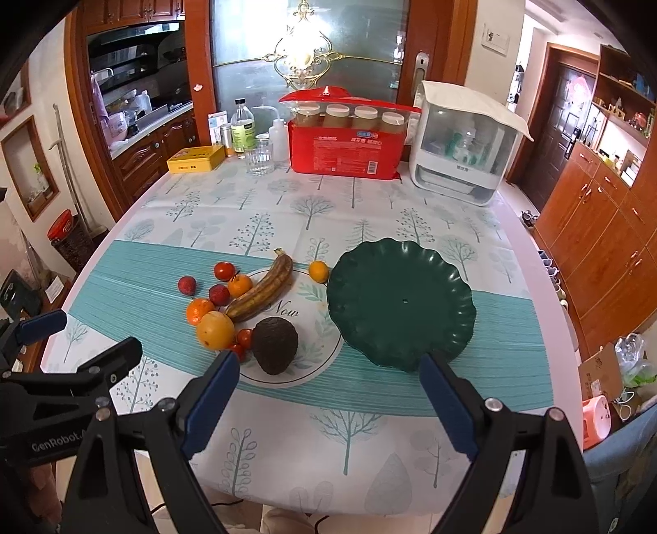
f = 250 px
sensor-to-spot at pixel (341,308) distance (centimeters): 36.2
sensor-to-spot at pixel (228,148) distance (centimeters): 69.3
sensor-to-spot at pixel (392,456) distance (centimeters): 25.1
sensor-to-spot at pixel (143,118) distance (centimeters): 103.6
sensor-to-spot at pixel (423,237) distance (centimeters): 49.5
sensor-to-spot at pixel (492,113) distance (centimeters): 39.1
